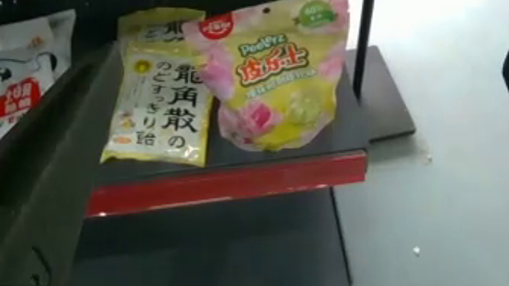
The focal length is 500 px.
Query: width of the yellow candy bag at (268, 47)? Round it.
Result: 15 centimeters
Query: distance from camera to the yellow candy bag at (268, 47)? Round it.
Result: 53 centimeters
